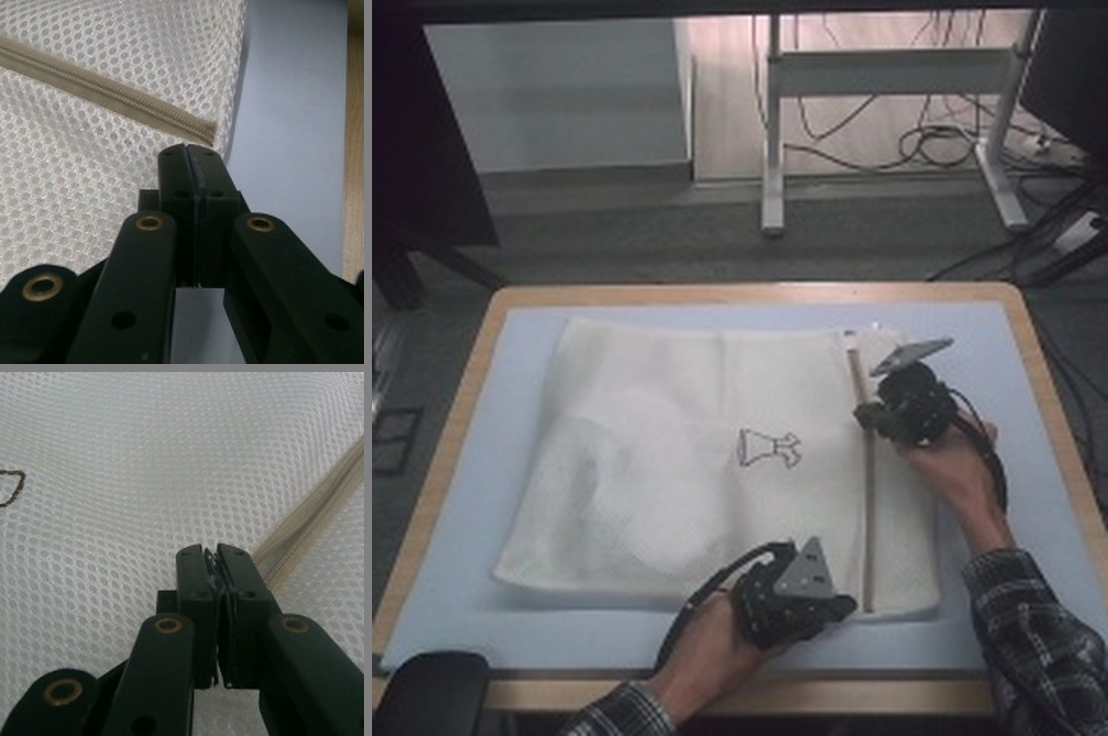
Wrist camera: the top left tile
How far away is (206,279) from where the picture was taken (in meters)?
0.081

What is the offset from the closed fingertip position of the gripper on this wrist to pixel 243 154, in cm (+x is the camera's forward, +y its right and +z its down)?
(1.3, 1.9, -1.3)

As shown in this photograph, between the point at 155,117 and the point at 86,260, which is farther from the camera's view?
the point at 155,117

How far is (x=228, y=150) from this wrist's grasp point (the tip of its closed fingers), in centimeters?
2.3

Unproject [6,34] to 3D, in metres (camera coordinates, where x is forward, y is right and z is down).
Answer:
(0.129, -0.071, -0.060)

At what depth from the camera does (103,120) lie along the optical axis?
114mm

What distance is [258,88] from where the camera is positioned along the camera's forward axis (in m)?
0.142

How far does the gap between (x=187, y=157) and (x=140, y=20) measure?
0.254 feet

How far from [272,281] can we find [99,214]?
62 millimetres

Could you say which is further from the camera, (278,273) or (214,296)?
(214,296)

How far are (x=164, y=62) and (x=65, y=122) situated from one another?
0.047 m

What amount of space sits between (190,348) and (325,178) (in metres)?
0.077

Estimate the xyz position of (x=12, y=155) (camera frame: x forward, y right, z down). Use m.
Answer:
(0.109, -0.058, -0.009)

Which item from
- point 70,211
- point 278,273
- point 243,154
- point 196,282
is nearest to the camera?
point 278,273

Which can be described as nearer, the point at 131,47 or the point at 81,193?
the point at 81,193

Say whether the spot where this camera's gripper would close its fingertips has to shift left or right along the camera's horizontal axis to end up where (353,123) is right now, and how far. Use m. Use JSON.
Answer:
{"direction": "right", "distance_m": 0.074}

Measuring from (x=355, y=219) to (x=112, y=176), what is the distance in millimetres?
96

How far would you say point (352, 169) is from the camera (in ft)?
0.468

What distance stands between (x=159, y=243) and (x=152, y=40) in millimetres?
100

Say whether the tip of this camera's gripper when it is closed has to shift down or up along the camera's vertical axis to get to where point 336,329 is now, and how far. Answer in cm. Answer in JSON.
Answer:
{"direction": "down", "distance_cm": 2.0}

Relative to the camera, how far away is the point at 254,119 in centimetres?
13.4

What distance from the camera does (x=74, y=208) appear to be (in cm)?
10.3

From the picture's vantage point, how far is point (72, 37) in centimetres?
13.4

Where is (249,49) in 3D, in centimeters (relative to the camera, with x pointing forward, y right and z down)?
(15.2, 3.1, -6.1)

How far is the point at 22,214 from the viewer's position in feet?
0.328

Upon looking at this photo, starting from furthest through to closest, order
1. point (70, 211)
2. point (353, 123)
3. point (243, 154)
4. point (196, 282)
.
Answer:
point (353, 123) → point (243, 154) → point (70, 211) → point (196, 282)

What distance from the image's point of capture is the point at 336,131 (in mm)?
135
